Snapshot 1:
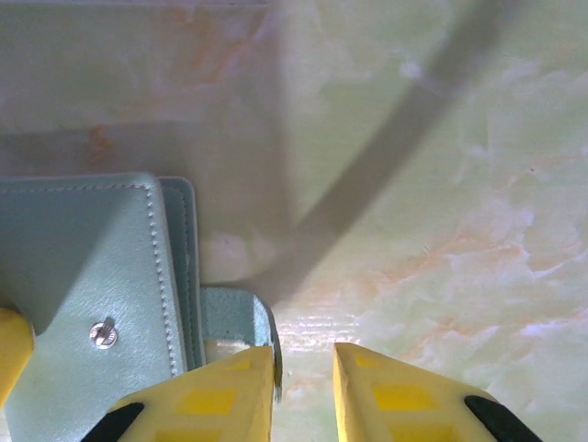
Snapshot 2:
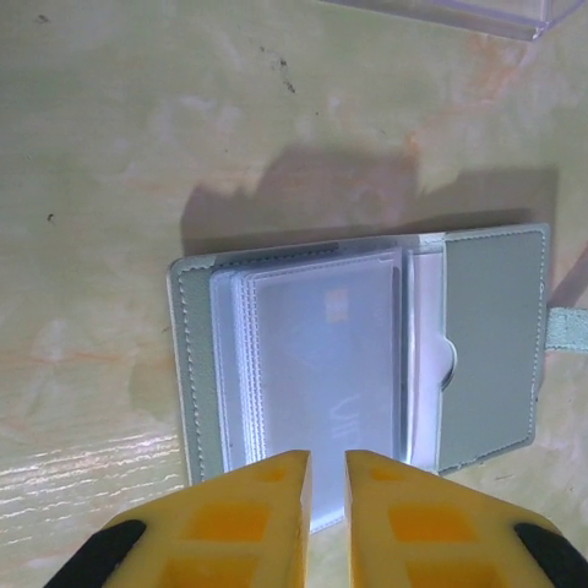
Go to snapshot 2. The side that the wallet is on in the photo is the right.
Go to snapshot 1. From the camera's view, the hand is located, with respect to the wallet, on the right.
